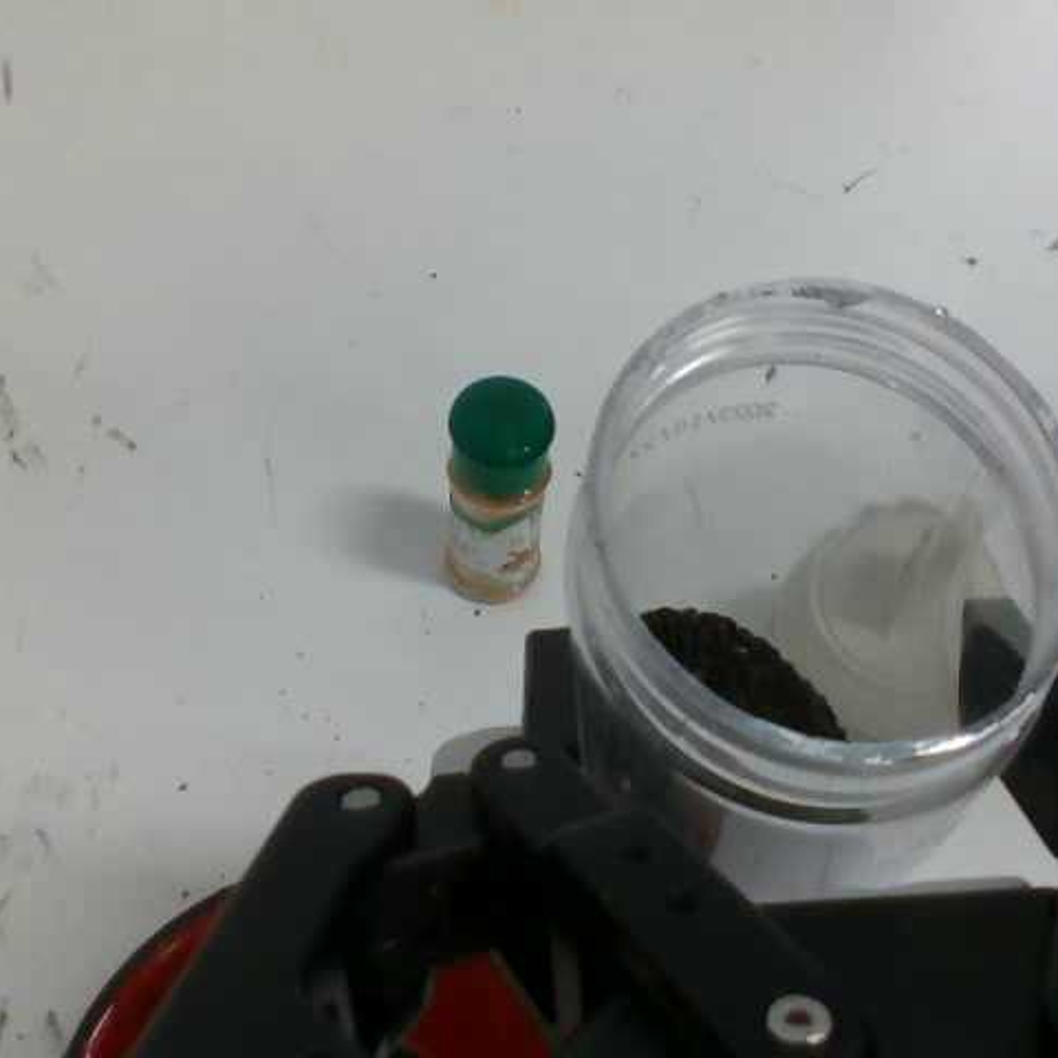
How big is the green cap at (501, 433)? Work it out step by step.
Actual size ≈ 4.1 cm
Endpoints: (501, 378), (501, 497)
Apparent size = 497 - 378 = 119 px
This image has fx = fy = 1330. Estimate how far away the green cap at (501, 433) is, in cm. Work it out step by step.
Distance = focal length * actual size / apparent size = 1330 * 4.1 / 119 = 45.8 cm
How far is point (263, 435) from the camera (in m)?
0.557
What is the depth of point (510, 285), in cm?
61.1
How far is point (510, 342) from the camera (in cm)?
59.4
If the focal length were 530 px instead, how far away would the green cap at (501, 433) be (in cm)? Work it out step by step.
Distance = focal length * actual size / apparent size = 530 * 4.1 / 119 = 18.3 cm
